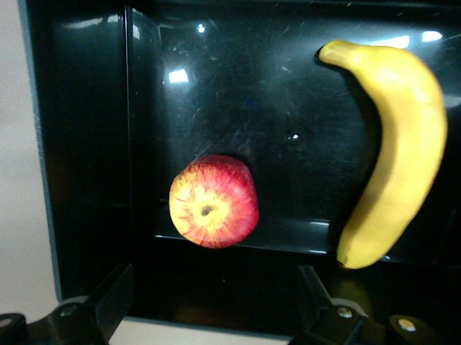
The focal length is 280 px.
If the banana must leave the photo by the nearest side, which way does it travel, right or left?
Right
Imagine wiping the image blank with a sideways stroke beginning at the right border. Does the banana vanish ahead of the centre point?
Yes
